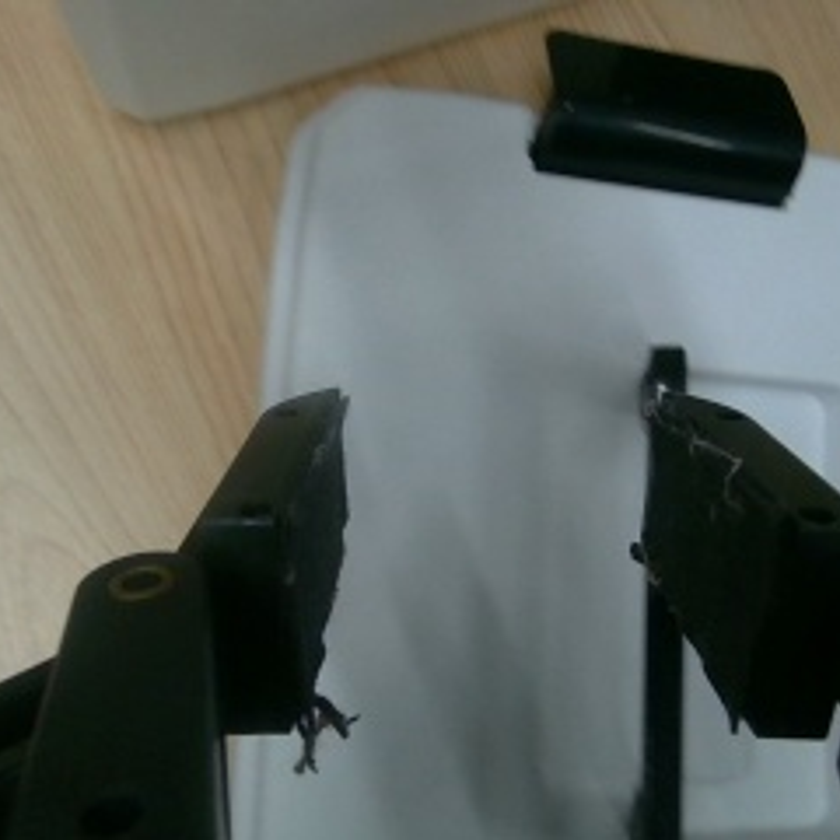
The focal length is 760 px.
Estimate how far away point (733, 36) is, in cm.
22.7
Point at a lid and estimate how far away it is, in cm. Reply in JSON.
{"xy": [470, 463], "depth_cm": 16.9}
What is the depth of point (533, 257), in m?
0.175
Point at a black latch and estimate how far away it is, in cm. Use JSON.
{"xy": [670, 117], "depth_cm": 17.7}
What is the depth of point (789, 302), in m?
0.191
